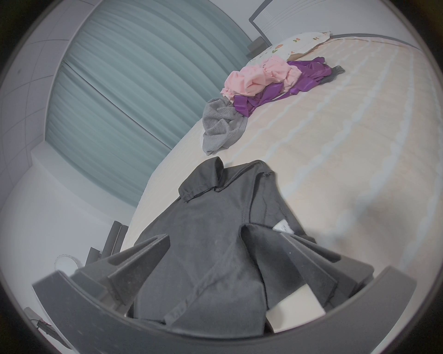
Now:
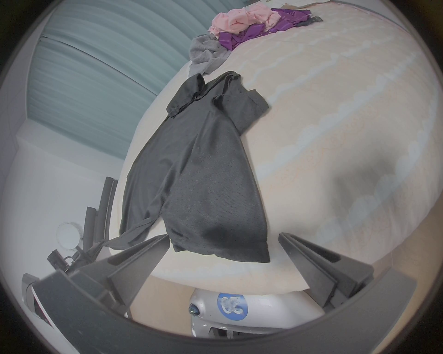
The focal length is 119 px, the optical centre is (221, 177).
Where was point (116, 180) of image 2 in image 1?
[125, 227]
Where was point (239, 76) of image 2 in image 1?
[272, 173]
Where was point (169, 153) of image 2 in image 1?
[184, 257]
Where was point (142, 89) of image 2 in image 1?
[155, 142]
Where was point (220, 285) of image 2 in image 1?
out of view
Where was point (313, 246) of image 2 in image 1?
on the gripper
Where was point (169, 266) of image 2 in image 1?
out of view
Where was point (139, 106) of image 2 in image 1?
[151, 157]
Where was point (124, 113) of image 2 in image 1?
[137, 162]
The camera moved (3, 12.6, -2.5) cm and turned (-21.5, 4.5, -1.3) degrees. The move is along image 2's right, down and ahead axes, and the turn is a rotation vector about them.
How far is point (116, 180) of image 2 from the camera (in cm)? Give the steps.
In image 1: (125, 227)
Lens distortion: too large to triangulate
Depth by eye: about 186.9 cm
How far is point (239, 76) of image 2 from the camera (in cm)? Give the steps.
In image 1: (272, 173)
Lens distortion: too large to triangulate
Depth by eye: about 18.6 cm
